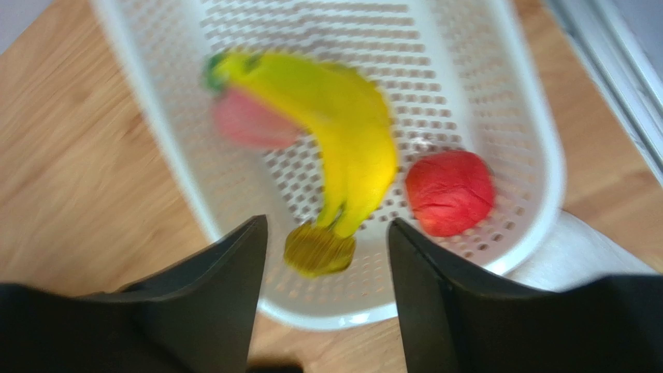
Input: Starting at the middle of the photo, does the path to the red fruit seen at 447,180 head away from or towards the left border?
Output: away from
Input: When adding a border on one side to centre the red fruit seen at 447,180, which side gets the border, right or left?
Output: right
